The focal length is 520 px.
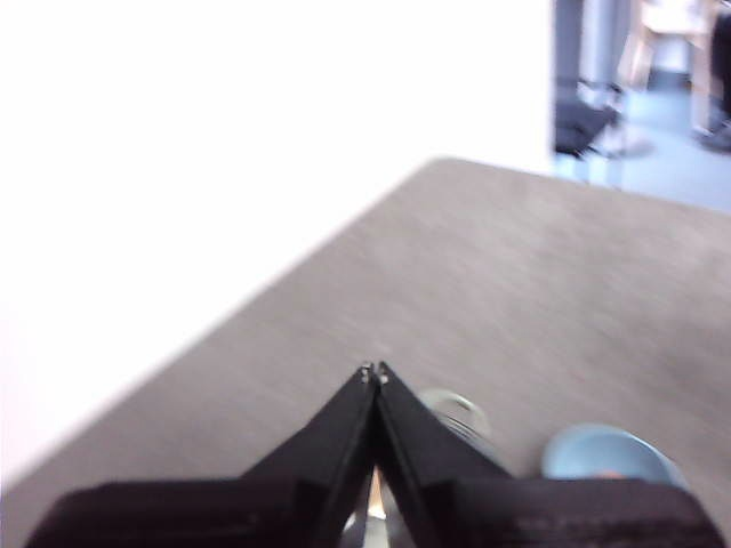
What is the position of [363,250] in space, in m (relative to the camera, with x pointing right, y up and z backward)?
(-0.019, 0.045, -0.963)

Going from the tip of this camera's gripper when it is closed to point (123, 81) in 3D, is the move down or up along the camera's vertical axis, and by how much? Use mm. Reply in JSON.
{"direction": "up", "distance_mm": 269}

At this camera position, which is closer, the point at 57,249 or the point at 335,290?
the point at 57,249

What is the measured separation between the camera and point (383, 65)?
3.252 ft

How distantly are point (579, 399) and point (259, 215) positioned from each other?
1.867 feet

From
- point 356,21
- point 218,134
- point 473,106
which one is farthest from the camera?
point 473,106

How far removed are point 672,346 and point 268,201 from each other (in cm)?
64.2

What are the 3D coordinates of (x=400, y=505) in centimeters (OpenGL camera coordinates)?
(0.5, -4.0, -9.0)

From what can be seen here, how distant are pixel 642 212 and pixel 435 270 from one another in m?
0.38

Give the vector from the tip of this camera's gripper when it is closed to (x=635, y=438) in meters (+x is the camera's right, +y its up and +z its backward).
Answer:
(0.266, -0.140, -0.397)

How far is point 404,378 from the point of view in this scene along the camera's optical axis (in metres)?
0.71

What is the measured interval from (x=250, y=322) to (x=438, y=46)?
70.1cm

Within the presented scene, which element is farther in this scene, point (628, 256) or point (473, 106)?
point (473, 106)

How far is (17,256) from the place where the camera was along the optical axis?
62.4cm

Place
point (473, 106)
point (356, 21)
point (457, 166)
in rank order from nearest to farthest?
1. point (356, 21)
2. point (457, 166)
3. point (473, 106)

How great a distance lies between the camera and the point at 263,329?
0.84m

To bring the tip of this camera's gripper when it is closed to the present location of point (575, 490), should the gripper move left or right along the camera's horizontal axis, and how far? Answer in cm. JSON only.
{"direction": "right", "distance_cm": 2.1}

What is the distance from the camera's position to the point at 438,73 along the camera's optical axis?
1128mm

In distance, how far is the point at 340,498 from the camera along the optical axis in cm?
8.4

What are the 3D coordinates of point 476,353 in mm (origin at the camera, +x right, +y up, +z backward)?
(143, -110, -724)

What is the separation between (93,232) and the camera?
0.68 meters

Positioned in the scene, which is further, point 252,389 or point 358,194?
point 358,194

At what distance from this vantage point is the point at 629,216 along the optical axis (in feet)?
2.96

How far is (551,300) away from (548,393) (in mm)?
173

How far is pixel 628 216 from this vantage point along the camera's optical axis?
90.3 cm

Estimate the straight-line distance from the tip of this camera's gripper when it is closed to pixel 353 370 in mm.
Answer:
613

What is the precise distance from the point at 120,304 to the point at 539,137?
4.347 ft
